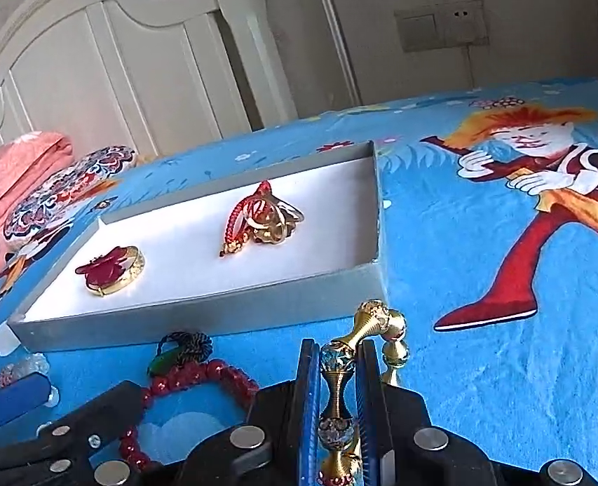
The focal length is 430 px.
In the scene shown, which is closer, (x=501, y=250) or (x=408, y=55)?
(x=501, y=250)

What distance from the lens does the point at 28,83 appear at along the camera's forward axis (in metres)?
1.248

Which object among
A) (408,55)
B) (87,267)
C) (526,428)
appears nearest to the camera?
(526,428)

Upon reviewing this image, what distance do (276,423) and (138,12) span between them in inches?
43.70

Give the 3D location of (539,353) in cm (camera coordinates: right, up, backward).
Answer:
(10.5, -4.9, -16.4)

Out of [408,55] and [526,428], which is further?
[408,55]

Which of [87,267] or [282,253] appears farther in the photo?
[87,267]

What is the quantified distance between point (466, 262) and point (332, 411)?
0.498ft

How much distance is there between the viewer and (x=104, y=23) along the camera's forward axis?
3.212 ft

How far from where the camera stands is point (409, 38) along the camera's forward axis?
0.768m

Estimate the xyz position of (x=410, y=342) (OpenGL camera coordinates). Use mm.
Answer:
(53, -48, -199)

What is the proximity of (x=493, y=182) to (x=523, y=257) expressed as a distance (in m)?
0.096

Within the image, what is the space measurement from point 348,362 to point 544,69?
80.9cm

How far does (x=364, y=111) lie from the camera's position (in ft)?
1.771

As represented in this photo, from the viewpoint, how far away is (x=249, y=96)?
960 millimetres

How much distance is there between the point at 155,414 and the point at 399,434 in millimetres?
172

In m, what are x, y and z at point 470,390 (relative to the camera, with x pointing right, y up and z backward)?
(0.071, -0.062, -0.164)

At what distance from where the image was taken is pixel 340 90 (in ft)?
2.920

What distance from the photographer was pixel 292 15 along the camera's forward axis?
32.84 inches

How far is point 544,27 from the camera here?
63.7 centimetres

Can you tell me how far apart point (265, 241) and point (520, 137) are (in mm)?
244

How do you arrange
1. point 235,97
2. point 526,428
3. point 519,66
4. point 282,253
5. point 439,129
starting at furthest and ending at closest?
1. point 235,97
2. point 519,66
3. point 439,129
4. point 282,253
5. point 526,428

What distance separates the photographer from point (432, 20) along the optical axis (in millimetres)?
727
